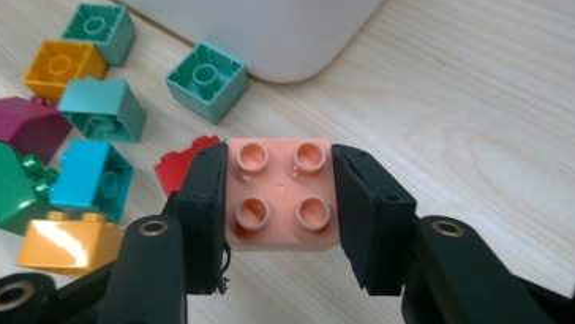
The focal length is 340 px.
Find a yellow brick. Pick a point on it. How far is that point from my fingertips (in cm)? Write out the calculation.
Where the fingertips would meet: at (276, 168), depth ≈ 11.2 cm
Yellow brick: at (60, 68), depth ≈ 19.9 cm
Ahead = object depth - fingertip depth = 19.9 - 11.2 = 8.7 cm
Right of the fingertips ≈ -11.8 cm
Down from the fingertips ≈ -5.3 cm
Distance = √(ahead² + right² + down²) = √(8.7² + (-11.8)² + (-5.3)²) = 15.6 cm
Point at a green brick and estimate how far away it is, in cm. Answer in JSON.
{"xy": [2, 185], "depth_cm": 15.1}
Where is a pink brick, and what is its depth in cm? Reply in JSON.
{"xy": [280, 195], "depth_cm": 9.8}
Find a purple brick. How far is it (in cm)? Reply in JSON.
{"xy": [16, 125], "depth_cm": 16.5}
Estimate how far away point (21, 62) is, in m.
0.23
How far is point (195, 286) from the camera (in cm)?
7.7
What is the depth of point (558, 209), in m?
0.16
